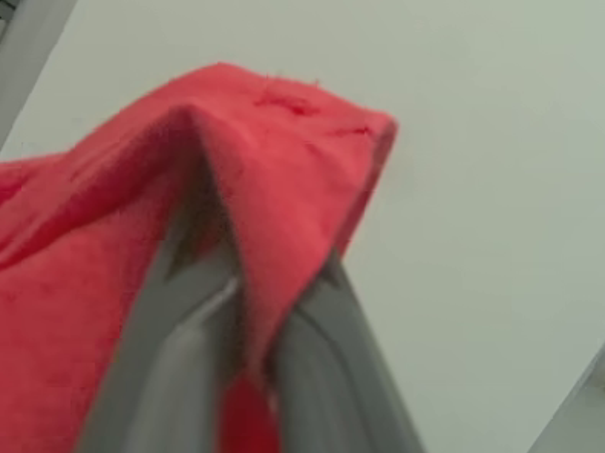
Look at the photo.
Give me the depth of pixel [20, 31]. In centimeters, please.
I'd estimate 54.8 centimeters.

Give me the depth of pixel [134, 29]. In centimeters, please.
I'd estimate 58.6 centimeters.

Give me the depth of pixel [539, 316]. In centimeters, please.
I'd estimate 111.0 centimeters.

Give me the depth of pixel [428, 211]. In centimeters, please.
I'd estimate 88.0 centimeters.

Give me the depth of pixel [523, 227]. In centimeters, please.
I'd estimate 98.1 centimeters.

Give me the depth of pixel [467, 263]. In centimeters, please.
I'd estimate 96.5 centimeters.

